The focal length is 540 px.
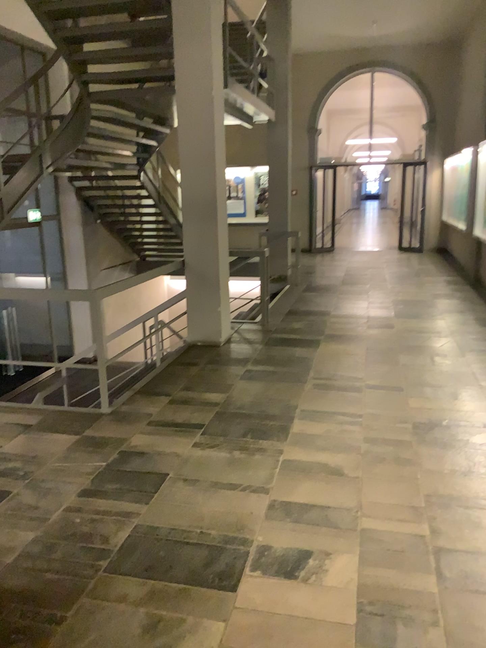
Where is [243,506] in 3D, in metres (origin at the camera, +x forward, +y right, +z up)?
(2.67, 0.01, -0.94)

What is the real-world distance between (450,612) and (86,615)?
4.44ft

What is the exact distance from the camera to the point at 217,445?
3.35 meters

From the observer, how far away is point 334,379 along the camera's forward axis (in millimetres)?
4398

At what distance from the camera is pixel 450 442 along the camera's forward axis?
3.31 meters

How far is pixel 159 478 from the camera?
296 cm

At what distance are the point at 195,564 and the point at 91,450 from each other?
1307 millimetres

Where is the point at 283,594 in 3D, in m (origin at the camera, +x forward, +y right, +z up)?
(2.07, 0.16, -1.07)

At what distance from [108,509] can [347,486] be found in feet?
4.06

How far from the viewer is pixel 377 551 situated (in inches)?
91.5

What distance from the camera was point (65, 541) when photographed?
241 centimetres

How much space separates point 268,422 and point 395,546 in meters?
1.44

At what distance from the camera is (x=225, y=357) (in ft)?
16.2

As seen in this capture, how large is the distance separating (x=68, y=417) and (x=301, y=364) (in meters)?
2.01

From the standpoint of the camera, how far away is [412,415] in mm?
3727

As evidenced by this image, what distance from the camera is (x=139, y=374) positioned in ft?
15.1

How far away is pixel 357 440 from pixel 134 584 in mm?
1727

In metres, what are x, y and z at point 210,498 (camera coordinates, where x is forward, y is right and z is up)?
(2.75, -0.16, -0.93)
